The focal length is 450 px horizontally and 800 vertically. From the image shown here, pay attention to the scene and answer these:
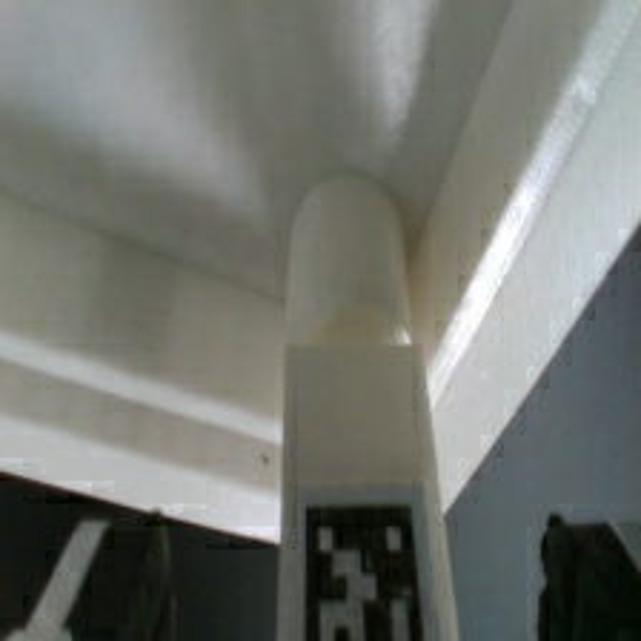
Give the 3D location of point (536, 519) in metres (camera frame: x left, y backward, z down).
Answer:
(-0.097, -0.208, 0.053)

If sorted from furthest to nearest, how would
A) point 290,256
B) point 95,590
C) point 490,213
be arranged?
1. point 290,256
2. point 490,213
3. point 95,590

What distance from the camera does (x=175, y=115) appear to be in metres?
0.108

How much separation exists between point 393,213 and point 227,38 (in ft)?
0.152

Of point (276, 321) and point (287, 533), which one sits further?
point (276, 321)

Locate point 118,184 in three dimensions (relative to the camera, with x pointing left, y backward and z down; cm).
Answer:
(5.3, -11.5, -1.9)

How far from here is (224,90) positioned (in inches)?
4.14

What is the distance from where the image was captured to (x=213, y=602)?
0.233m

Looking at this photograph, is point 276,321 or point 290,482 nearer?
point 290,482

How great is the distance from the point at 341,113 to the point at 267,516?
0.240 feet

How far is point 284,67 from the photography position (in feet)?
0.340

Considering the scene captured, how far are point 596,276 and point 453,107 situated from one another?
0.123ft

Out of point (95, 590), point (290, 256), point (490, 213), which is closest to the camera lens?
point (95, 590)

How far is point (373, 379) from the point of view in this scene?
0.296 ft

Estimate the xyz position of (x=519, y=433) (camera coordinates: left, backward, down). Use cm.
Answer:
(-7.7, -18.1, 2.6)

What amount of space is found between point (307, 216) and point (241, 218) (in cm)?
1.9

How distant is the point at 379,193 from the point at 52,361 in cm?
8.1

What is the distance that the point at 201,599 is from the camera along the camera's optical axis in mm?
231

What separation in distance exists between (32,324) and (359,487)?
0.080 m

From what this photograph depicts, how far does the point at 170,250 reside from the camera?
12.4cm

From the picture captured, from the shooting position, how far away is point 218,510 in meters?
0.138

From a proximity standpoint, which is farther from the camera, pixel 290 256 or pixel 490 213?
pixel 290 256

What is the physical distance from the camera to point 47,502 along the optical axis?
192 millimetres
